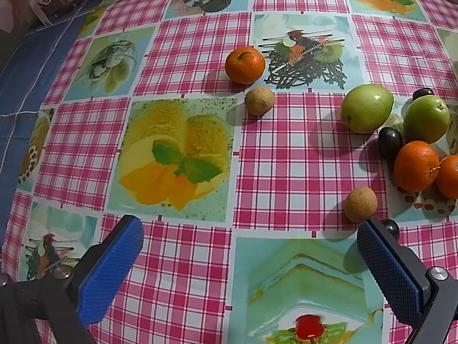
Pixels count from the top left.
distance from camera to the small tan fruit at <258, 101>: 0.212 metres
the small tan fruit at <258, 101> aperture needed: 0.027 metres
the orange at <417, 161> depth from viewpoint: 0.159 metres
